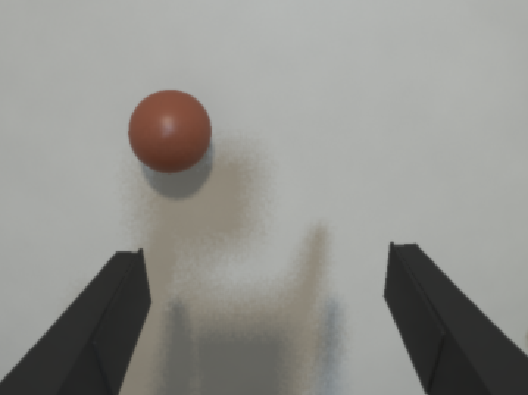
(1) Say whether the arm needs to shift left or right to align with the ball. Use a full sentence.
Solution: Measured against the claw, the ball lies left.
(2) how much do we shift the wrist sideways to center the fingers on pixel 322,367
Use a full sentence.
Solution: The left-right offset of pixel 322,367 with respect to the end effector is 0.028 m right.
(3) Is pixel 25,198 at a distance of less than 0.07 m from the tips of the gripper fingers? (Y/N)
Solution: N
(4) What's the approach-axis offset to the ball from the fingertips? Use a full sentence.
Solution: The axial distance from the jaws to the ball is 0.042 m.
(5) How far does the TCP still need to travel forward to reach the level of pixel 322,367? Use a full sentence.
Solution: The approach-axis offset between the TCP and pixel 322,367 is 0.068 m.
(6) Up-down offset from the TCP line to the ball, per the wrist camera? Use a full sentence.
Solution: Looking through the wrist camera, the vertical separation between the gripper's forward line and the ball is 0.025 m up.
